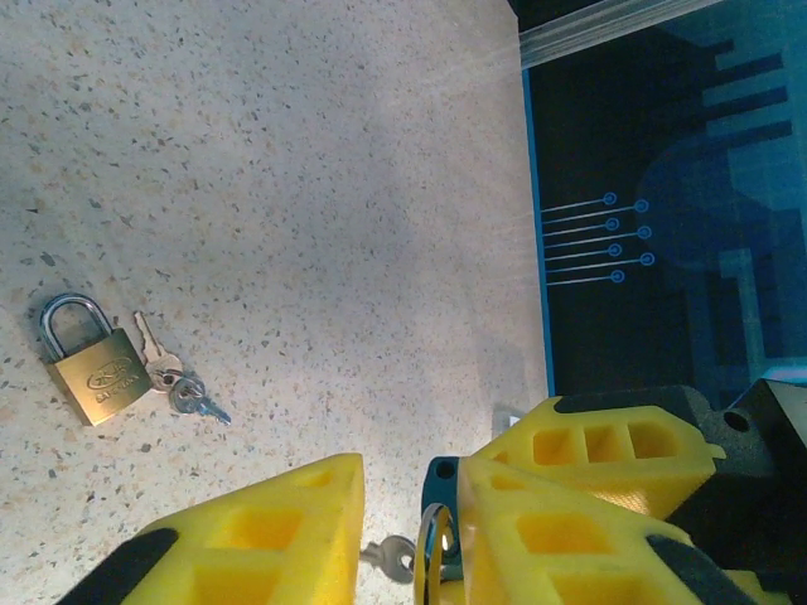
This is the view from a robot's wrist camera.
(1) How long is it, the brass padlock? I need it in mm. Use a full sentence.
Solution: The object referred to as the brass padlock is roughly 41 millimeters long.
